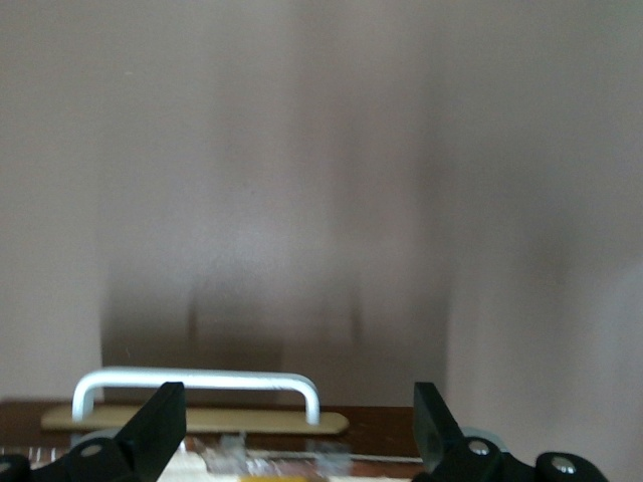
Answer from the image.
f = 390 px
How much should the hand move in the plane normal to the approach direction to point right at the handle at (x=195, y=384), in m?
left by 0.079 and down by 0.043
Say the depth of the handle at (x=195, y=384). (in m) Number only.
0.268
